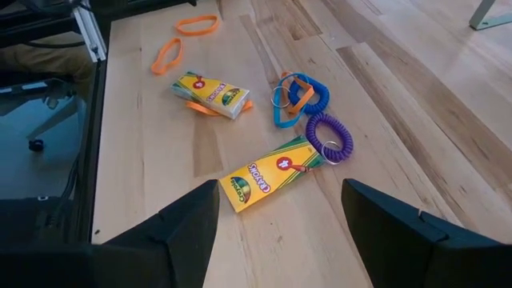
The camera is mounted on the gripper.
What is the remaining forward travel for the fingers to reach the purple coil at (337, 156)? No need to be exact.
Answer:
~139 mm.
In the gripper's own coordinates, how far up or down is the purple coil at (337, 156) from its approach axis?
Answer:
Down: 46 mm.
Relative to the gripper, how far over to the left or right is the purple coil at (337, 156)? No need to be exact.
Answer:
Right: 64 mm.
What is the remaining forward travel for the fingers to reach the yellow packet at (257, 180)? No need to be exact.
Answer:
~118 mm.
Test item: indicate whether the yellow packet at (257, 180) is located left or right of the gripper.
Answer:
Left.
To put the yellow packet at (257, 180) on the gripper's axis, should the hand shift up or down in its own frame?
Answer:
Down.
